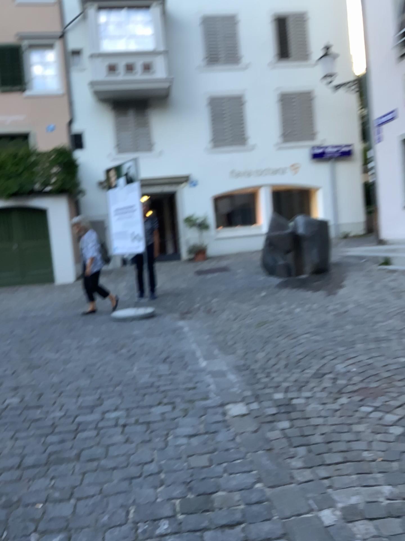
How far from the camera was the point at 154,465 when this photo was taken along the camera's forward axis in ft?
7.77

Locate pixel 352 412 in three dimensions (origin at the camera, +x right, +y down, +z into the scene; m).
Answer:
(0.91, 0.89, 2.74)

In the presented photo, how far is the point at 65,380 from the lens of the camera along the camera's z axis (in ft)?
12.3

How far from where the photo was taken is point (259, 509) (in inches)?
76.9

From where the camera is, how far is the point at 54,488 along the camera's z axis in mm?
2242

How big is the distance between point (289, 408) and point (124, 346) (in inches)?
84.9

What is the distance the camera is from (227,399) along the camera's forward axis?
3.14 meters

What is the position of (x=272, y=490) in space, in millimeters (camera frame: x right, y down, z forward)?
(322, 1028, 2068)

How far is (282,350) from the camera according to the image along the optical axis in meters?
4.07

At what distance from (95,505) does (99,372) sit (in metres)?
1.86

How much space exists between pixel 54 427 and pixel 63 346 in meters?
1.90

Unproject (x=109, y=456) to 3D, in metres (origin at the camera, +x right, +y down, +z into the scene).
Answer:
(-0.51, 1.05, 2.49)

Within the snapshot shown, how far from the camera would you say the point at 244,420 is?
2.79 metres

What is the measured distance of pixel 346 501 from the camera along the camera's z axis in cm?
194

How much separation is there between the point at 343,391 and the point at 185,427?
3.62 ft

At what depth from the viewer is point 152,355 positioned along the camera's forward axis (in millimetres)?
4266
